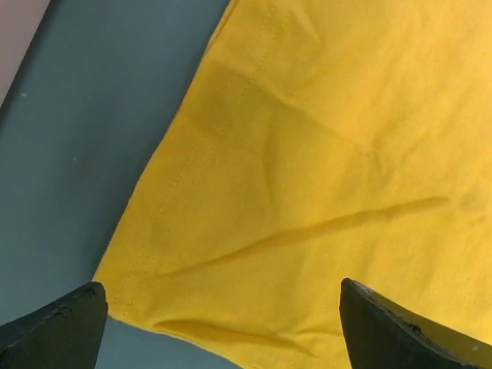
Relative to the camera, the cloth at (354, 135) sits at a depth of 6.7 inches.
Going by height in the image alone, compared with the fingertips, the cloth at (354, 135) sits higher.
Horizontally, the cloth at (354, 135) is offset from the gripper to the right.
